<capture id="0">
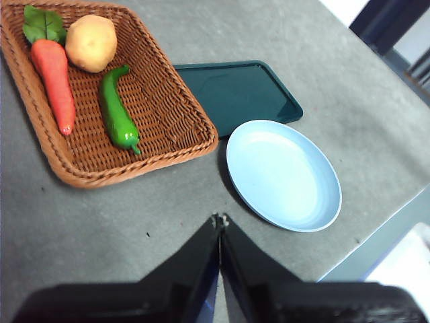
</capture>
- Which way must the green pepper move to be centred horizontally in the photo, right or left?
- Right
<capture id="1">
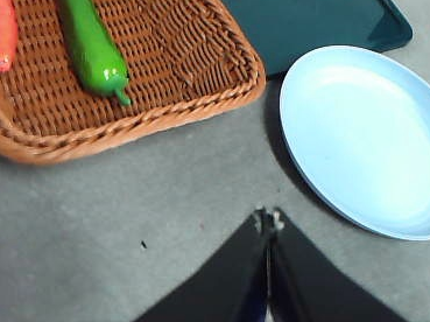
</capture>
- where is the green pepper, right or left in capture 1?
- Left
